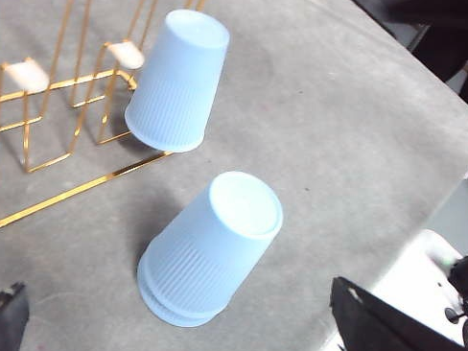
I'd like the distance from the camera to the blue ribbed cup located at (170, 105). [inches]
15.1
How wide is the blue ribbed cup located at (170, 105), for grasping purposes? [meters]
0.066
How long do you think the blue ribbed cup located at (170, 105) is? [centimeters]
12.3
